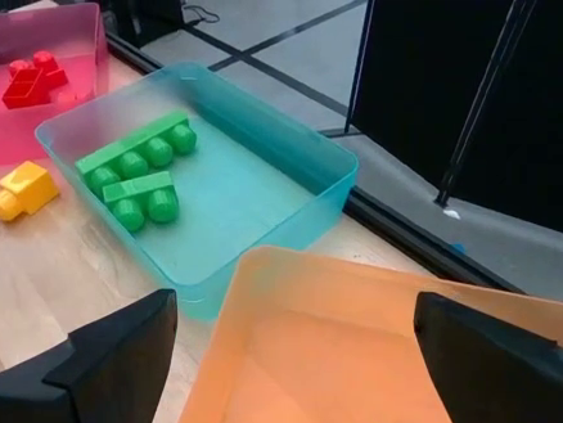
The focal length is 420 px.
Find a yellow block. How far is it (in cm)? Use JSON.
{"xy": [26, 192], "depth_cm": 39.5}
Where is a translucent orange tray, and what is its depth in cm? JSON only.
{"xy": [312, 377], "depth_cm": 29.6}
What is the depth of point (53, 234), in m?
0.393
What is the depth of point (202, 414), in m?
0.248
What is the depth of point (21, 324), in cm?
33.2
